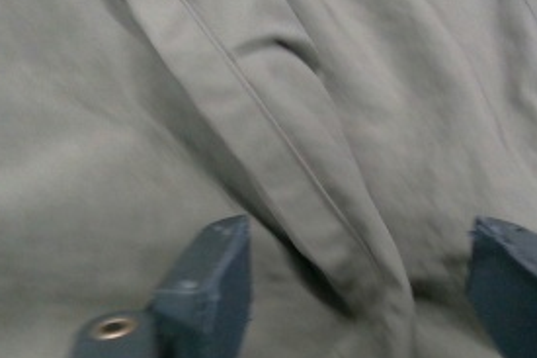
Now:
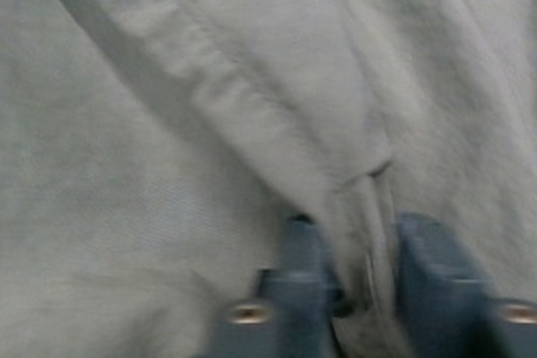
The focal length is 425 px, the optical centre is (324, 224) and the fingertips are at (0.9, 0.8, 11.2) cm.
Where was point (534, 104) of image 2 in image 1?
[502, 90]
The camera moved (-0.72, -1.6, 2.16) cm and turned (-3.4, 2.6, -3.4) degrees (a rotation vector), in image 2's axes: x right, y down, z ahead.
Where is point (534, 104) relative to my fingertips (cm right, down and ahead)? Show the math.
Match in image 1: (502, 90)
Lens distortion: small
Corrected for the turn = (502, 90) rotated by (3.4, -2.6, 3.4) degrees = (491, 75)
Shift in x = 491 - 534 = -43 px
Pixels from centre = 491 - 324 = 167 px
Depth = (focal length · move right - pixels from centre · move ahead) / shift = (425 · (-0.72) - 167 · 2.16) / (-43) = (-306 - 360.72) / (-43) = -666.72 / (-43) = 15.5 cm
Right of the camera = (x - centre x) · depth / focal length = (534 - 324) · 15.5 / 425 = 7.7 cm
Down from the camera = (y - centre y) · depth / focal length = (104 - 224) · 15.5 / 425 = -4.4 cm
From the fingertips = (right, down, depth) - fingertips = (7.7, -4.4, 15.5) - (0.9, 0.8, 11.2) = (6.8, -5.2, 4.3) cm
Between the fingers? no
